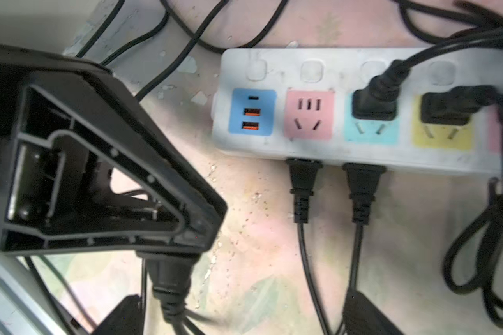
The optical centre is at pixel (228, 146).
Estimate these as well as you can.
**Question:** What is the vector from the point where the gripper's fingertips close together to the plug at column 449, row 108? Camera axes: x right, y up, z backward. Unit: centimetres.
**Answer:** (12.8, 7.6, -6.2)

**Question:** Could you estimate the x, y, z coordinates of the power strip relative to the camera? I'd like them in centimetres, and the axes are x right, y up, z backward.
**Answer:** (3.7, 3.8, -19.7)

